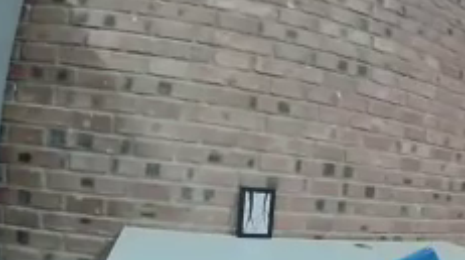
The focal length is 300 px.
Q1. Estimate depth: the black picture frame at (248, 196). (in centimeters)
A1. Around 88.2 cm.

